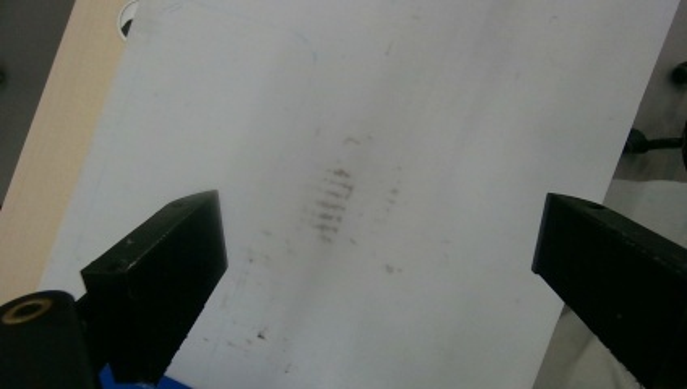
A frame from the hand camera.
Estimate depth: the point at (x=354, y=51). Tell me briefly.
Looks like 0.348 meters.
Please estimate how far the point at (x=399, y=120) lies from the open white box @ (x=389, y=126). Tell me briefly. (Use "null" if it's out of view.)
null
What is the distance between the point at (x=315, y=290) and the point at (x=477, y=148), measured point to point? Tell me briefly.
0.209 meters or so.
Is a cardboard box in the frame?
No
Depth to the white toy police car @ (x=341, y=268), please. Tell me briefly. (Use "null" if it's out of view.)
null
